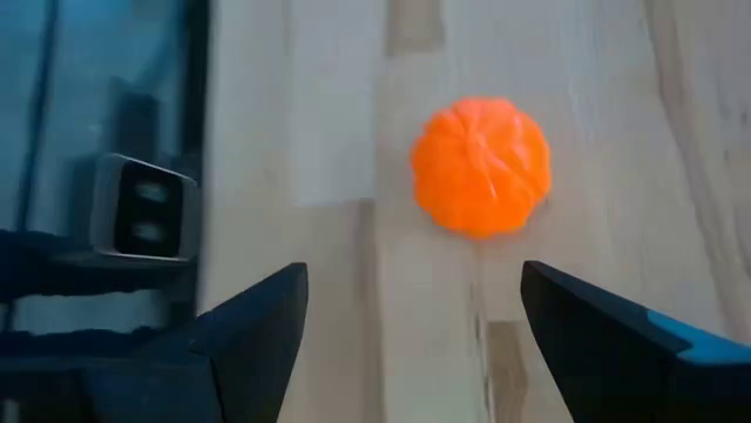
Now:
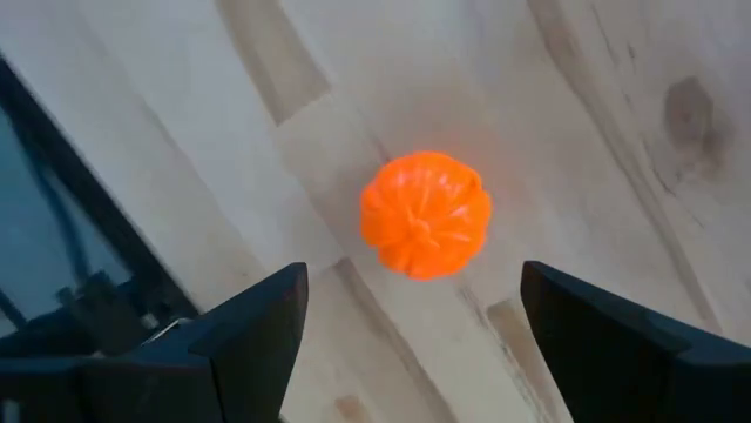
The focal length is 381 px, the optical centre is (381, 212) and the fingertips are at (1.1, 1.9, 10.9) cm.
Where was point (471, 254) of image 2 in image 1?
[515, 218]
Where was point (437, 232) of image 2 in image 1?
[493, 157]
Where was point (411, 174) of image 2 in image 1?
[488, 104]
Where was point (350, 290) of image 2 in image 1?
[358, 237]
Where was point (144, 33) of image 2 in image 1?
out of view
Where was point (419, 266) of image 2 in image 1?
[460, 196]
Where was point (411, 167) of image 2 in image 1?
[490, 102]
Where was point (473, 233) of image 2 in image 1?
[528, 185]
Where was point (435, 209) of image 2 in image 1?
[498, 137]
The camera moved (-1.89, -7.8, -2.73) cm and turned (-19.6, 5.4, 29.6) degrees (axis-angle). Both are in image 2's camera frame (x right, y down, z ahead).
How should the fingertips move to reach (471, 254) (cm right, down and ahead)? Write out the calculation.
Match in image 1: (515, 218)
Lens distortion: small
With the camera's turn undone = (515, 218) rotated by (19.6, -5.4, -29.6) degrees = (437, 27)
Shift in y = 27 - 254 = -227 px
Pixels from centre = 27 - 212 = -185 px
Depth = (focal length · move down - pixels from centre · move ahead) / shift = (381 · (-7.8) - (-185) · (-2.73)) / (-227) = (-2971.8 - 505.05) / (-227) = -3476.85 / (-227) = 15.3 cm
Right of the camera = (x - centre x) · depth / focal length = (471 - 381) · 15.3 / 381 = 3.6 cm
Down from the camera = (y - centre y) · depth / focal length = (254 - 212) · 15.3 / 381 = 1.7 cm
From the fingertips = (right, down, depth) - fingertips = (3.6, 1.7, 15.3) - (1.1, 1.9, 10.9) = (2.5, -0.2, 4.4) cm
Between the fingers? no
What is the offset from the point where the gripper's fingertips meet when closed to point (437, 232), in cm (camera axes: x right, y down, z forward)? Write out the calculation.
Match in image 1: (493, 157)
Lens distortion: small
With the camera's turn undone = (493, 157) rotated by (19.6, -5.4, -29.6) degrees = (387, -28)
Shift in y = -28 - 232 = -260 px
Pixels from centre = -28 - 212 = -240 px
Depth = (focal length · move down - pixels from centre · move ahead) / shift = (381 · (-7.8) - (-240) · (-2.73)) / (-260) = (-2971.8 - 655.2) / (-260) = -3627 / (-260) = 13.9 cm
Right of the camera = (x - centre x) · depth / focal length = (437 - 381) · 13.9 / 381 = 2.0 cm
Down from the camera = (y - centre y) · depth / focal length = (232 - 212) · 13.9 / 381 = 0.7 cm
From the fingertips = (right, down, depth) - fingertips = (2.0, 0.7, 13.9) - (1.1, 1.9, 10.9) = (0.9, -1.2, 3.0) cm
Between the fingers? no
